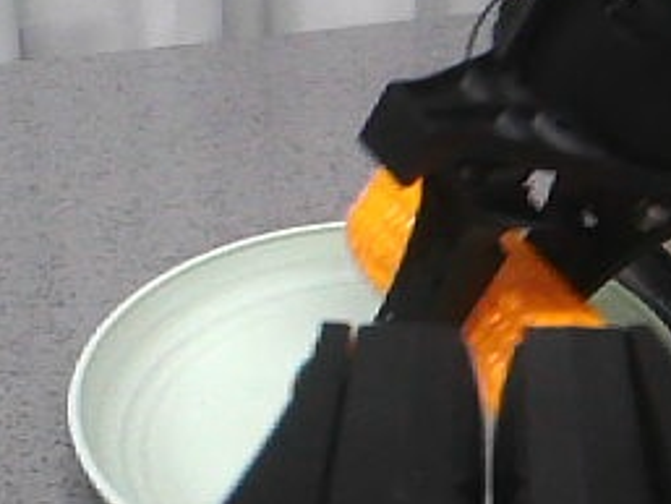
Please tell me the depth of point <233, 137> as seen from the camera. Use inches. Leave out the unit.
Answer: 25.6
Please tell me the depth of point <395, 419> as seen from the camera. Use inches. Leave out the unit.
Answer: 3.9
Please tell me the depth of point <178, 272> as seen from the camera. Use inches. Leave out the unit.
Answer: 18.9
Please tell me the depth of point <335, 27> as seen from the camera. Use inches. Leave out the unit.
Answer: 31.7
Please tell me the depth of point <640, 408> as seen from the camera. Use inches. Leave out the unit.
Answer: 4.0
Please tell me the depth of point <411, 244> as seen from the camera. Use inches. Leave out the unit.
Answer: 14.7
